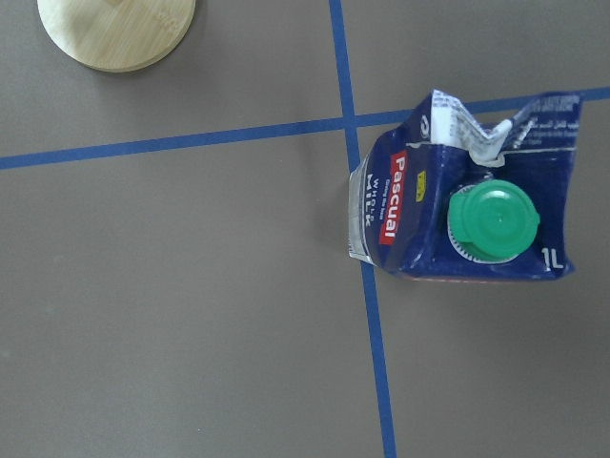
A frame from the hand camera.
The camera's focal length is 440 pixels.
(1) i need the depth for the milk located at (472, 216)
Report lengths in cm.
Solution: 16.8
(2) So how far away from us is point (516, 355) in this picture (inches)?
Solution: 14.3
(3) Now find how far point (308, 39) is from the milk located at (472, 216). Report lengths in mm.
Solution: 260
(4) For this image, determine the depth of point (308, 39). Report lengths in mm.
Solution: 369
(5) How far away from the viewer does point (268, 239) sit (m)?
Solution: 0.365
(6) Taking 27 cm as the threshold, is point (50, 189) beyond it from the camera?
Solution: yes
